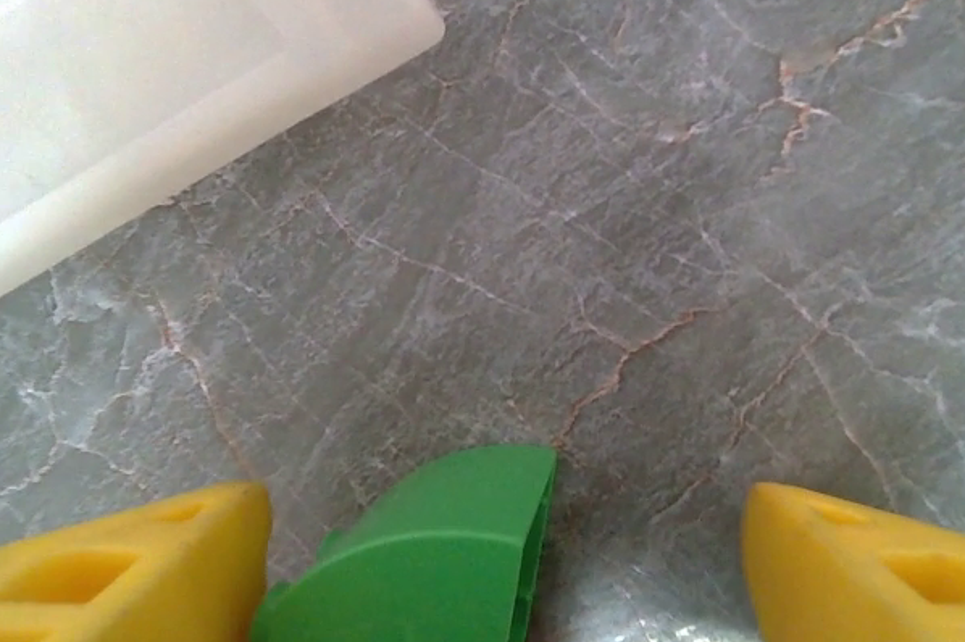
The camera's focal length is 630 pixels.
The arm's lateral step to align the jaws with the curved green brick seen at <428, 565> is 1 centimeter to the left.
